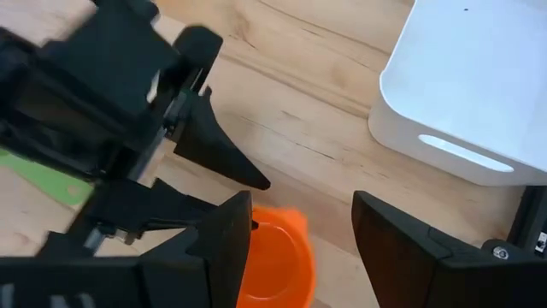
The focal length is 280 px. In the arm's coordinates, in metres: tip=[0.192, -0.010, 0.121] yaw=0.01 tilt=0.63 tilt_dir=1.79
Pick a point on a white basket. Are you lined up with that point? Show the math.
White basket: pixel (458, 114)
Going straight down, the gripper lands at: (314, 218)
Gap right in the image: about 0.132 m
Gap up in the image: about 0.090 m
Image right, in the arm's axes = (cos(yaw), sin(yaw)) = (cos(0.01), sin(0.01)) = (1.000, 0.010)
Image up, in the arm's axes = (-sin(yaw), cos(yaw)) = (-0.010, 1.000)
Move = gap right * image right + gap up * image up = 0.132 * (1.000, 0.010) + 0.090 * (-0.010, 1.000) = (0.131, 0.091) m
New position = tip + move = (0.192, -0.010) + (0.131, 0.091) = (0.323, 0.081) m
Length of the move = sqrt(0.131^2 + 0.091^2) = 0.160 m
Lined up (within 0.02 m)? 0.160 >= 0.02, so no
